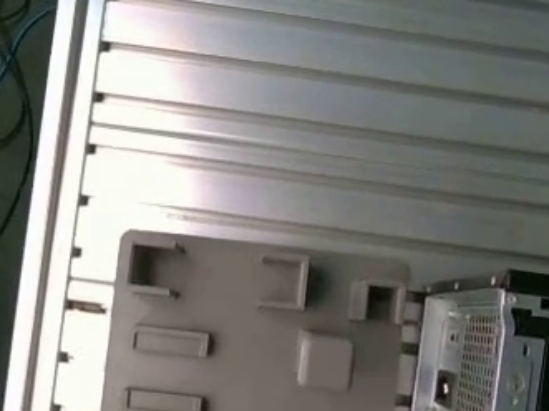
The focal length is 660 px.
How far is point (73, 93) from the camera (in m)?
0.504
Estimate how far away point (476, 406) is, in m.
0.377
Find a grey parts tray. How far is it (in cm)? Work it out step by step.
Pixel: (254, 375)
Endpoints: (107, 366), (396, 396)
Size in pixels = √((396 - 107)² + (396 - 366)²) = 291 px
Real size ≈ 21.7 cm
Distance = focal length · real size / size in pixels = 660 · 21.7 / 291 = 49.2 cm
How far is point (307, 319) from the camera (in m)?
0.494
